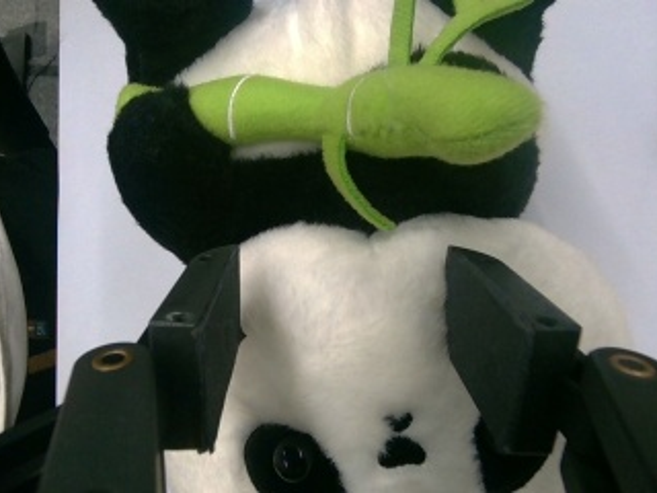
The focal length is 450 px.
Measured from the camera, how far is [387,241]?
0.106 m

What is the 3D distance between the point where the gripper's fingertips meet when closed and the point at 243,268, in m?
0.025

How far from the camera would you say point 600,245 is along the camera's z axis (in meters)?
0.213

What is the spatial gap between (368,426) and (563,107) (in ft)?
0.697

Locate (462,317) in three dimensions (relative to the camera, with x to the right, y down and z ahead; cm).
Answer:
(2.7, 1.5, 9.4)

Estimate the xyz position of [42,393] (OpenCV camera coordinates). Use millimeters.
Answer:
(-197, 101, 292)

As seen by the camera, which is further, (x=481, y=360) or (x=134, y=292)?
(x=134, y=292)

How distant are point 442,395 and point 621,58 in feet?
0.803

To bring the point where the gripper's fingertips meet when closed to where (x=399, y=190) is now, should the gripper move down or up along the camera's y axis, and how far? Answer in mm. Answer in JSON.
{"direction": "up", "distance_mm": 21}

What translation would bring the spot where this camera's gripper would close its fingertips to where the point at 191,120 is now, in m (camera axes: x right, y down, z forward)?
(-0.038, -0.041, 0.007)

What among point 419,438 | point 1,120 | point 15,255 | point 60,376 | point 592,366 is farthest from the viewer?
point 1,120

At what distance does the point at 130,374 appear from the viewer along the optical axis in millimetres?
60

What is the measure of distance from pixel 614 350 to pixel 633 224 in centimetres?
17.8

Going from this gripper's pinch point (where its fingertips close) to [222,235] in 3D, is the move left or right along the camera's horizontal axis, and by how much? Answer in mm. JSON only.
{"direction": "left", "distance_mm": 32}

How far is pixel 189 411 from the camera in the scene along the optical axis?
6.9 cm

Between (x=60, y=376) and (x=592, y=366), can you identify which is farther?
(x=60, y=376)

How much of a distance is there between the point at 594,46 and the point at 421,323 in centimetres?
24.0

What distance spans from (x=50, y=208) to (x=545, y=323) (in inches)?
14.24

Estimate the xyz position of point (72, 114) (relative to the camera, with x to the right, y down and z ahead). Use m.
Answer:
(-0.157, -0.081, 0.261)

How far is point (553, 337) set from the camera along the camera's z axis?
69 millimetres

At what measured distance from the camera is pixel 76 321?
211 millimetres

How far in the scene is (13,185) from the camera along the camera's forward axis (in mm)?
329

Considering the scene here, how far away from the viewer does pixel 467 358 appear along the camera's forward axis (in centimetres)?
9.1

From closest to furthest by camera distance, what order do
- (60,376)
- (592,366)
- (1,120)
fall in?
(592,366) → (60,376) → (1,120)

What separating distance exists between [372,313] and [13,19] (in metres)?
1.704

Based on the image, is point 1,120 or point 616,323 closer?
point 616,323

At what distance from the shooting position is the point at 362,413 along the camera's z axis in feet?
0.355
